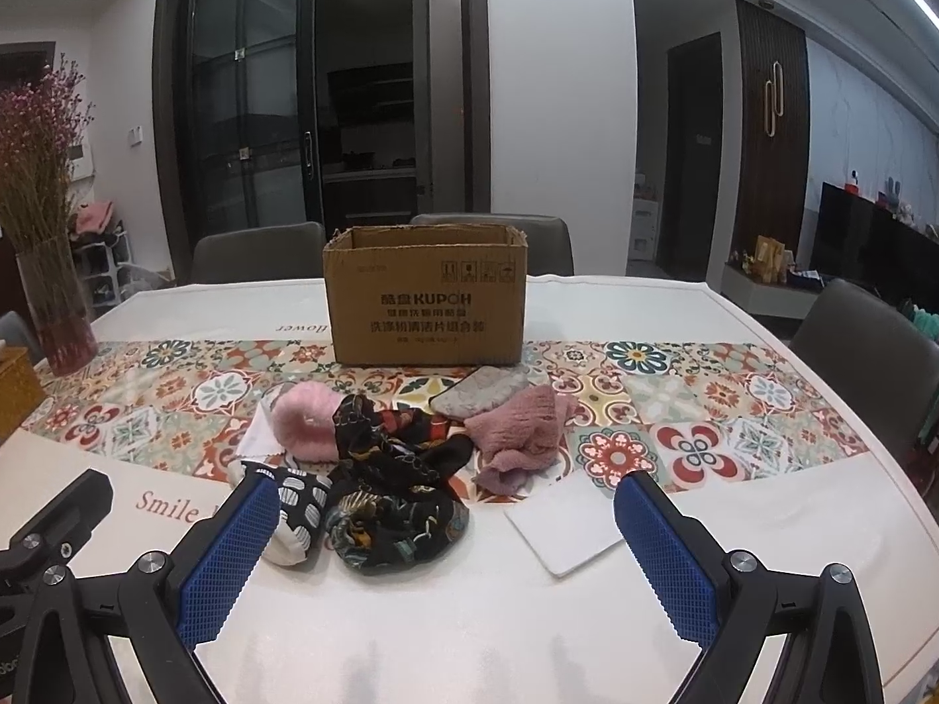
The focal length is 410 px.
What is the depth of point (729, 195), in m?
2.137
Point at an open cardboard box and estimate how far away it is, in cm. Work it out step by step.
Position in the image: (431, 304)
Endpoints: (326, 295), (525, 295)
Size in the image = 525 - 326 = 199 px
Actual size ≈ 23.0 cm
Depth = focal length · actual size / size in the image = 410 · 23.0 / 199 = 47.4 cm
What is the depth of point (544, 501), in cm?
31.0
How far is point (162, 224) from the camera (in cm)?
159.4
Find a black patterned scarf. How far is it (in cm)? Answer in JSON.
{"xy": [398, 483], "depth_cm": 29.4}
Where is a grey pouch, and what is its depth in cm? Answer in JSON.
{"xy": [477, 393], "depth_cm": 43.0}
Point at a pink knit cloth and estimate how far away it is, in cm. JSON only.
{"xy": [520, 436], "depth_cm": 33.6}
